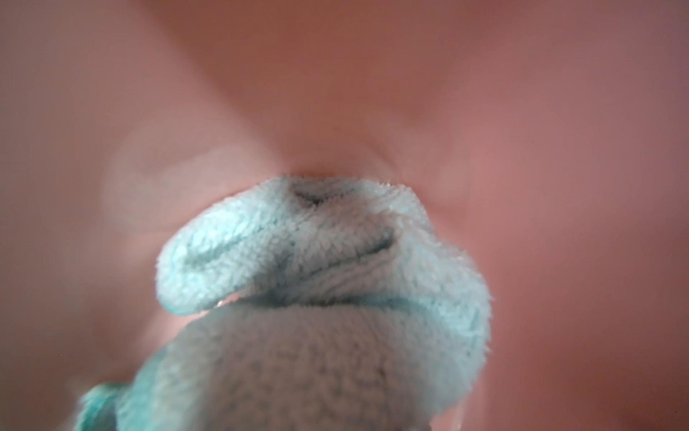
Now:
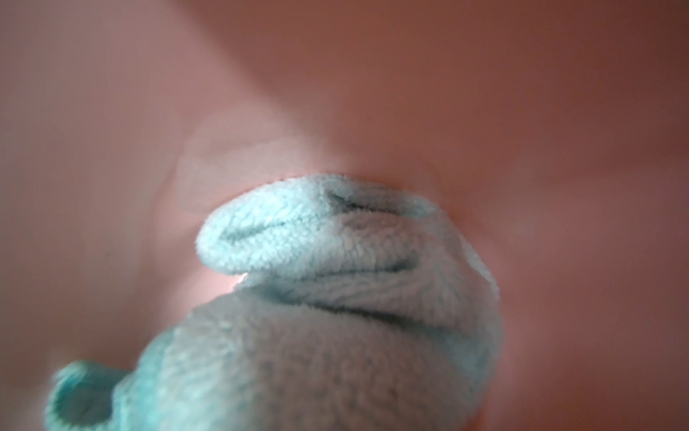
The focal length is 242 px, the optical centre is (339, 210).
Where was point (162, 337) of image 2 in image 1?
moved
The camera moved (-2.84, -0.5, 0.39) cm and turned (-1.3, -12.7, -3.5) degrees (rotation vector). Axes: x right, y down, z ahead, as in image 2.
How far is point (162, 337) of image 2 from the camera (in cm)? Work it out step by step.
Same point in image 1: it moved, so can't triangulate
Estimated depth ≈ 7.3 cm
